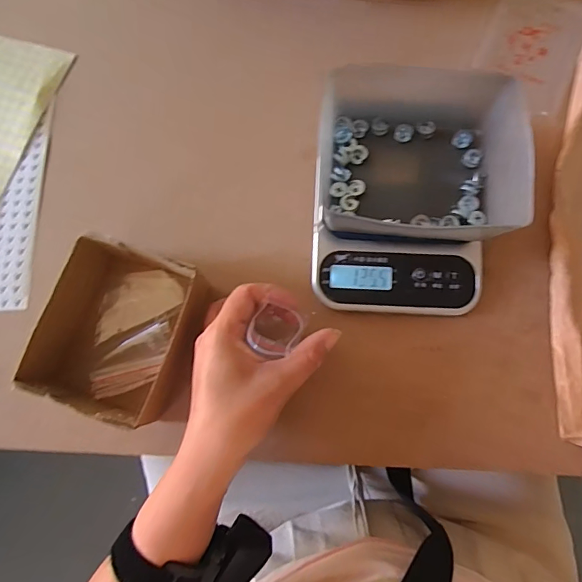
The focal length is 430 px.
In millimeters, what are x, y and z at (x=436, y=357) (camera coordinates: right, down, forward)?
(130, 57, 381)

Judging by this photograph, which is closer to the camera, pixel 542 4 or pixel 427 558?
pixel 427 558

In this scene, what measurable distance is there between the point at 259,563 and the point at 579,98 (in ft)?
1.645

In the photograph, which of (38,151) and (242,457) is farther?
(38,151)

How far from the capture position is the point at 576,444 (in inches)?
13.63

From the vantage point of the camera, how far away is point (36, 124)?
0.429m

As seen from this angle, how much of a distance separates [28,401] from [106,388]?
0.079 meters

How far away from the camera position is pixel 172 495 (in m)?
0.285

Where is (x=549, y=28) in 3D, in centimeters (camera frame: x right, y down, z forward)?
(28.0, -28.4, 43.7)

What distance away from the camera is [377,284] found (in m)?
0.376

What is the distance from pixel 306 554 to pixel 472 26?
21.55 inches

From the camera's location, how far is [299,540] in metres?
0.397

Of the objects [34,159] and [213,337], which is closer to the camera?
[213,337]

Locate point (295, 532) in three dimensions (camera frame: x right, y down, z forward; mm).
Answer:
(5, 218, 407)

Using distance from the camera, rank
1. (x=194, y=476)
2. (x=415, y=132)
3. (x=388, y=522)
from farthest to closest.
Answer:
(x=388, y=522) > (x=415, y=132) > (x=194, y=476)

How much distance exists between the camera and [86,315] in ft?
1.241

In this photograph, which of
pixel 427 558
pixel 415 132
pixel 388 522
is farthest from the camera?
pixel 388 522

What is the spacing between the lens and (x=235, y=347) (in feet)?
0.967

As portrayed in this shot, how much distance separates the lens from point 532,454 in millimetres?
351

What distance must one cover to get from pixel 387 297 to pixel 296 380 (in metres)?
0.125

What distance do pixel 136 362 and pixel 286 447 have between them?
145mm

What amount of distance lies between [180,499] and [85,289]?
19.2 cm

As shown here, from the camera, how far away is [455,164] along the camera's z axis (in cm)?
37.0
